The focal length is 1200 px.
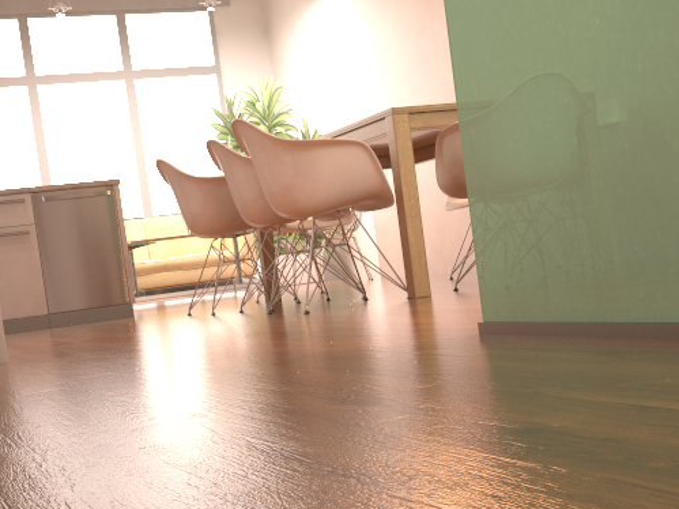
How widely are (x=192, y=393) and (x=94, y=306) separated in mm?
5706

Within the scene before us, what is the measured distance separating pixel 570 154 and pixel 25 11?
11.3 m

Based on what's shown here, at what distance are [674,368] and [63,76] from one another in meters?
11.9

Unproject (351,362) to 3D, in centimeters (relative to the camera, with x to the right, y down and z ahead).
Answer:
(2, 22, 241)

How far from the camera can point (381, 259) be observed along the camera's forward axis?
382 inches

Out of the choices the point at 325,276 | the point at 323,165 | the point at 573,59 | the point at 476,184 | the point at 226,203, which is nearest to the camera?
the point at 573,59

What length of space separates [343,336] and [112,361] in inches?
27.9

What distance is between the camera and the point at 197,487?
1202 mm

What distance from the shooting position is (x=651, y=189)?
2.08 m

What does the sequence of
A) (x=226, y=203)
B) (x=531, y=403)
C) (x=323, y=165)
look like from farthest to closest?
1. (x=226, y=203)
2. (x=323, y=165)
3. (x=531, y=403)

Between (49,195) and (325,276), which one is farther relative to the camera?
(325,276)

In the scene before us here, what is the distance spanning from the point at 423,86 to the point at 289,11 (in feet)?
15.4

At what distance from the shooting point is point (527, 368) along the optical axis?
1.90 metres

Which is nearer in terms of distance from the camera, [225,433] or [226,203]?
[225,433]

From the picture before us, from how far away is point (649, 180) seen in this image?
208 centimetres

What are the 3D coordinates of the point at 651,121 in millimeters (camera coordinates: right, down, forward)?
(534, -226, 2059)

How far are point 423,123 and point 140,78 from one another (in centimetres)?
846

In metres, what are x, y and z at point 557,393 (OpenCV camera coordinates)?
(0.28, 0.18, 1.55)

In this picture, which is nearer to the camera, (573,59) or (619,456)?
(619,456)

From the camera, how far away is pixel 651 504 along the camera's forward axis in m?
0.88

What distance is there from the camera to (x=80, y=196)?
7.74 metres

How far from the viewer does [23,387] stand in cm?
290

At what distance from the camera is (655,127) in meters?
2.05
